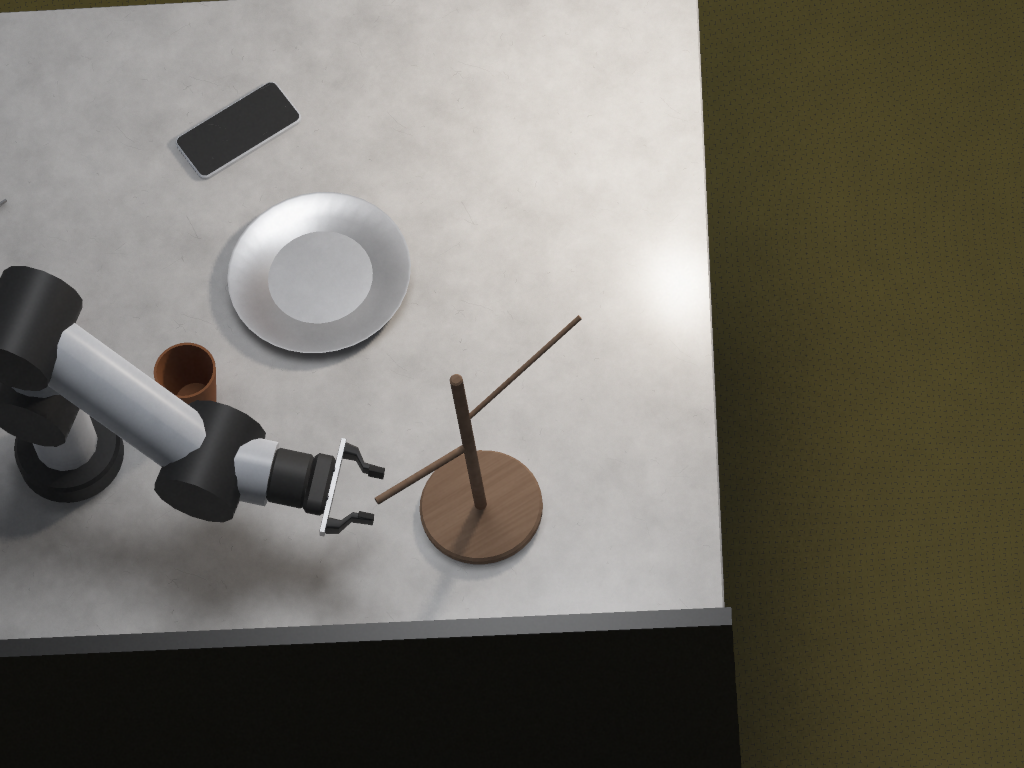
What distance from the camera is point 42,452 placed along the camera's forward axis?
4.30 m

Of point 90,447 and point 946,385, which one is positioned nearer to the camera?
point 90,447

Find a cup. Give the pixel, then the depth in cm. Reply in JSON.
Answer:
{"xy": [187, 372], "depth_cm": 439.0}

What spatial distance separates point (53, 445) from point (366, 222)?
0.50 meters

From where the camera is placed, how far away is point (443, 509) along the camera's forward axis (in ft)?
14.09

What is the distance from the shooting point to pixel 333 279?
4.46m

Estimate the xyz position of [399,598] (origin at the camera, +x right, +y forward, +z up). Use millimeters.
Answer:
(-127, 4264, -243)

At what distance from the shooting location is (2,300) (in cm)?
406.8

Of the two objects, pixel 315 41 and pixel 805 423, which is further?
pixel 805 423

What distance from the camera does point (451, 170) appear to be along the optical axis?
451.9 cm

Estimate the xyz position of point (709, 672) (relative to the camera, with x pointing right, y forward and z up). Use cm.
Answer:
(21.0, 399.3, -30.6)

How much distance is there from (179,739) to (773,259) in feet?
5.30

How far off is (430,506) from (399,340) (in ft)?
0.75

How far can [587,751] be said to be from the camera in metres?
4.19

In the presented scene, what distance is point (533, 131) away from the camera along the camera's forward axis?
4535 millimetres

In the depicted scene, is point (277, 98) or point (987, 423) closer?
point (277, 98)

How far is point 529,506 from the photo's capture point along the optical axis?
428.9cm

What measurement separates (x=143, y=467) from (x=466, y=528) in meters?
0.39
